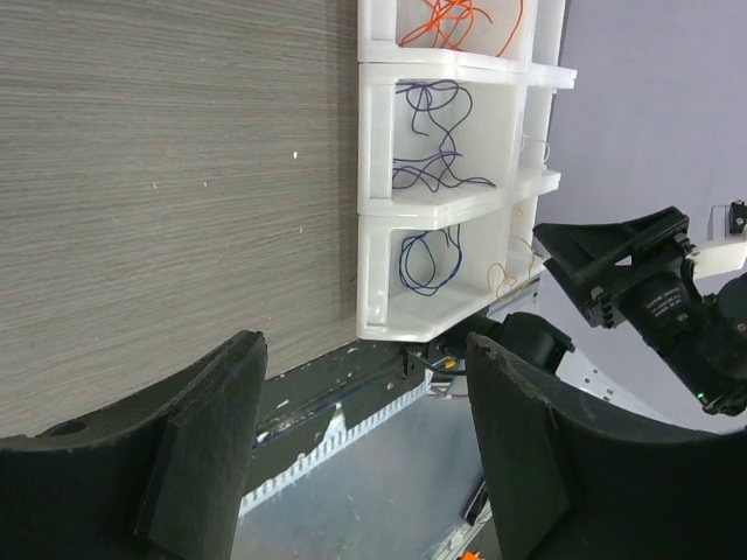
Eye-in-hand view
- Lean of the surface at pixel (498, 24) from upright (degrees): 4 deg
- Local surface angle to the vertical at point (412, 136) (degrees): 89 deg
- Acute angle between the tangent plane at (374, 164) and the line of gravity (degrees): 45 deg
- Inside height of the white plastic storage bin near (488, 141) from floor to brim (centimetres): 7.4cm
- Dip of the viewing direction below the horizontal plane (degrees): 38 deg
